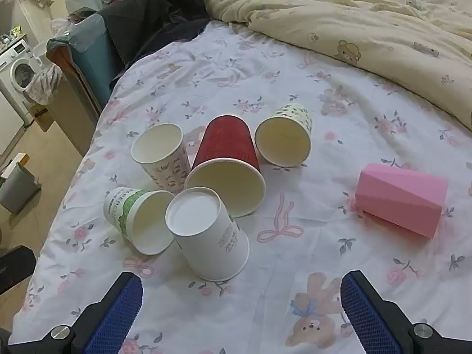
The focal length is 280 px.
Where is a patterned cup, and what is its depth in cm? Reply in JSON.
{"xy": [162, 155], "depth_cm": 31.9}
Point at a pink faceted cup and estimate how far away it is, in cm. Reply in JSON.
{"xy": [401, 195], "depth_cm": 23.8}
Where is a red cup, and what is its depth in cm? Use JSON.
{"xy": [228, 170], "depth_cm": 28.1}
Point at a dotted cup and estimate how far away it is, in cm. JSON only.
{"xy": [286, 134], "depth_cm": 32.4}
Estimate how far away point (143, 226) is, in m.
0.291
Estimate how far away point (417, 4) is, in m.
0.532
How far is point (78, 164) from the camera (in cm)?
133.4
